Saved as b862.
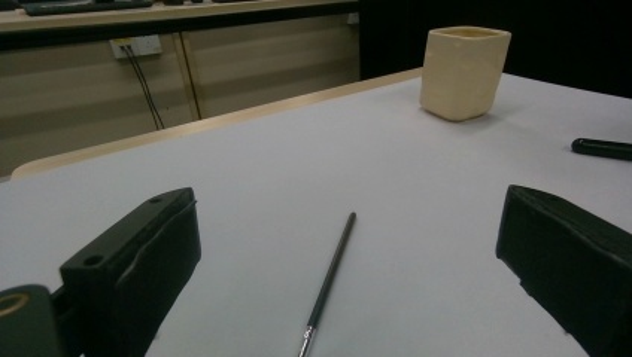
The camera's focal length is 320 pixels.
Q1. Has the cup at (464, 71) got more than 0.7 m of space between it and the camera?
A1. No.

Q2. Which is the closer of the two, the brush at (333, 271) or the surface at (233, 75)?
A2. brush at (333, 271)

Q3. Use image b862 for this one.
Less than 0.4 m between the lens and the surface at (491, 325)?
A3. Yes.

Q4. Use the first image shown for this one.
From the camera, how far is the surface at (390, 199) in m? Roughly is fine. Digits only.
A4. 0.30

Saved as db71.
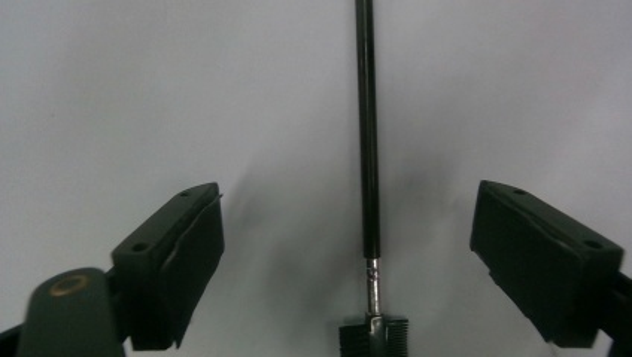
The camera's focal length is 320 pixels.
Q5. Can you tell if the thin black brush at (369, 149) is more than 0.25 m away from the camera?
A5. No.

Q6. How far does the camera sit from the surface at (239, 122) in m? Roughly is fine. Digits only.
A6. 0.11

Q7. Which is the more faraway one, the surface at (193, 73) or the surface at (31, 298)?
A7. surface at (193, 73)

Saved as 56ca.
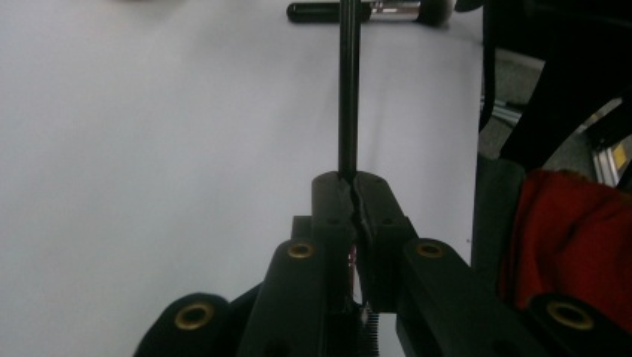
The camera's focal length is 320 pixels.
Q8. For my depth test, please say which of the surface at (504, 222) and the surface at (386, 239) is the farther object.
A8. surface at (504, 222)

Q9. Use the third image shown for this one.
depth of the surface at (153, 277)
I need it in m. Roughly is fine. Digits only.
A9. 0.17

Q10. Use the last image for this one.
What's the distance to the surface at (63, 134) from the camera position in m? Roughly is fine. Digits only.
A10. 0.21

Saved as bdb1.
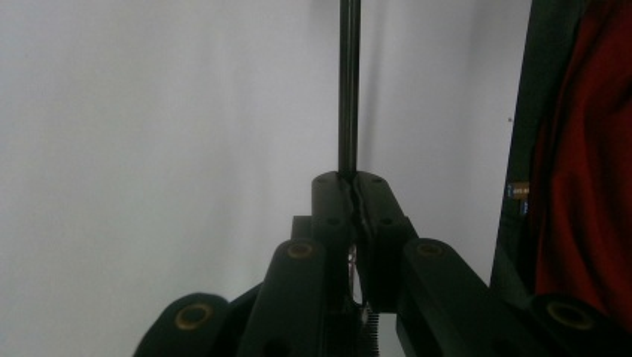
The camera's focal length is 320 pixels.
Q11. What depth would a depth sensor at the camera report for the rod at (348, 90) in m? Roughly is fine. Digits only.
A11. 0.10

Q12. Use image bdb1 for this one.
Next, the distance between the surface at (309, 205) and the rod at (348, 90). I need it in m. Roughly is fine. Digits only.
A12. 0.09

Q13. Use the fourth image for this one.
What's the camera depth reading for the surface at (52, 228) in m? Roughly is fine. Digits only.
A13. 0.16

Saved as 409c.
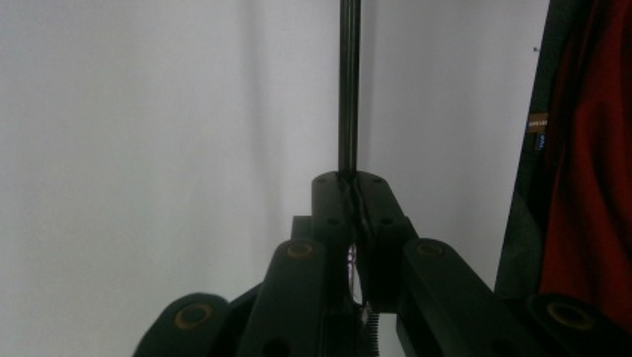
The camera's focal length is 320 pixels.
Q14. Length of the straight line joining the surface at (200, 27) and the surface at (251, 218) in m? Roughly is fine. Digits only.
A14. 0.09

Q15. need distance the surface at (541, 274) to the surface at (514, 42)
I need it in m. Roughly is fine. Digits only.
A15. 0.17

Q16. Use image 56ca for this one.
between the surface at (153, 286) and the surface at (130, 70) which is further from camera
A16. surface at (130, 70)

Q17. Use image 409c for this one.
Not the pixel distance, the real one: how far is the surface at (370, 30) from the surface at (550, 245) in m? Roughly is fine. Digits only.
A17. 0.20

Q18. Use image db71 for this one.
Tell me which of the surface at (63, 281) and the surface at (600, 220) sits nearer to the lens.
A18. surface at (63, 281)

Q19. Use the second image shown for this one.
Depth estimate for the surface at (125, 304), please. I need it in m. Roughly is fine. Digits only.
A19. 0.06

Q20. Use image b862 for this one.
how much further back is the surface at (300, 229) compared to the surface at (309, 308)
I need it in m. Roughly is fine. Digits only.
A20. 0.06

